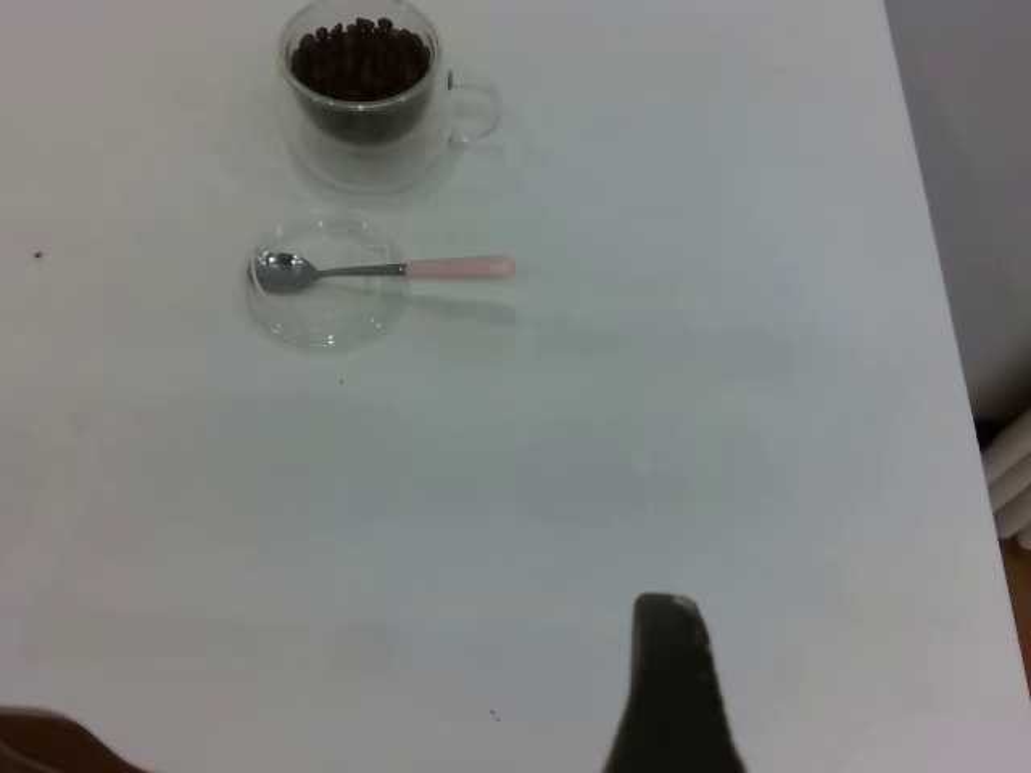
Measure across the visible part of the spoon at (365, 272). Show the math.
True size: about 14.2 cm
Edge pixels: (255, 272), (513, 272)
Size in pixels = 513 - 255 = 258 px
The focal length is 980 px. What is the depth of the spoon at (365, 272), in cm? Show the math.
Depth = focal length * true size / size in pixels = 980 * 14.2 / 258 = 53.9 cm
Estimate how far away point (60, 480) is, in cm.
47.7
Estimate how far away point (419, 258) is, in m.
0.555
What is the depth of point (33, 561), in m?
0.458
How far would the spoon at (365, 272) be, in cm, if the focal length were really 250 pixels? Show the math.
Depth = focal length * true size / size in pixels = 250 * 14.2 / 258 = 13.8 cm
